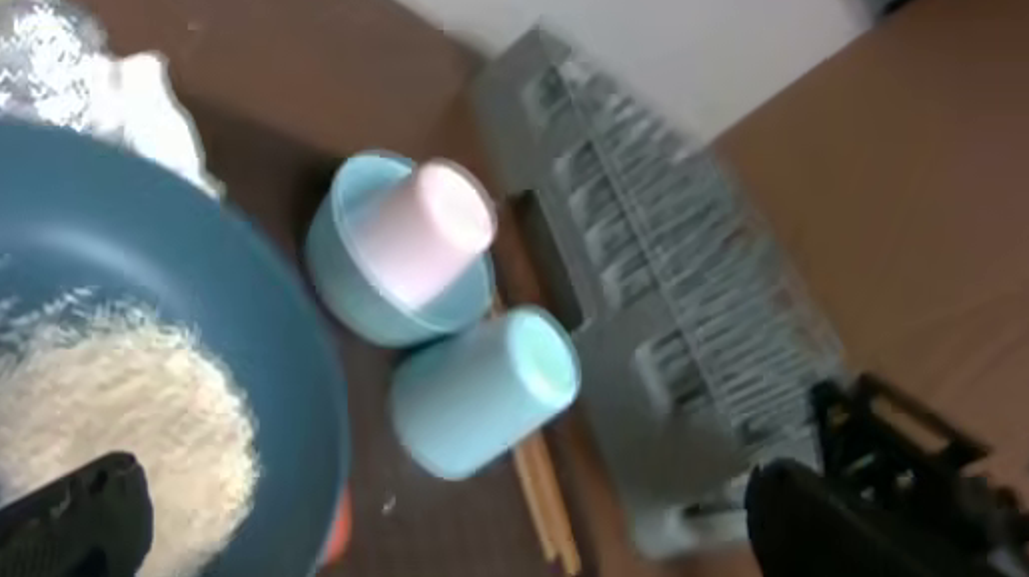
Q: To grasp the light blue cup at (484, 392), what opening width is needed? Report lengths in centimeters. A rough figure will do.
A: approx. 6 centimeters
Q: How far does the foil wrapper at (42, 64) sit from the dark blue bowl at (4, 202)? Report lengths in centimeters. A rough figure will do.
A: approx. 7 centimeters
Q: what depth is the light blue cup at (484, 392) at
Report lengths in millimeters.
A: approx. 322 millimeters
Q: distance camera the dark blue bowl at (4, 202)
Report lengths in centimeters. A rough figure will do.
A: approx. 25 centimeters
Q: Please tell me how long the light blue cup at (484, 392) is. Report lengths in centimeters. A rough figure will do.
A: approx. 11 centimeters
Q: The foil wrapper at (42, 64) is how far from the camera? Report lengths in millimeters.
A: approx. 274 millimeters
